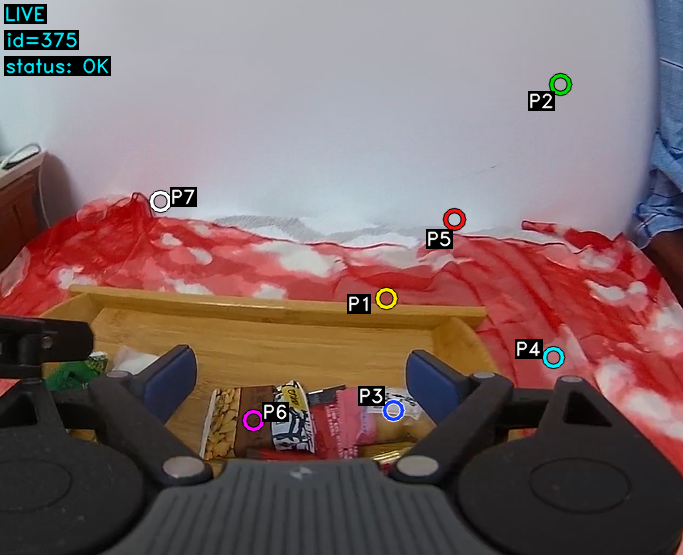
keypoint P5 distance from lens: 55 cm.
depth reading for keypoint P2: 43 cm.
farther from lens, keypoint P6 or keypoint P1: Keypoint P1.
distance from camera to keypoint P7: 57 cm.
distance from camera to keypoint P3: 22 cm.
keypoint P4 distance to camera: 29 cm.
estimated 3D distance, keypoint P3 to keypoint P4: 15 cm.
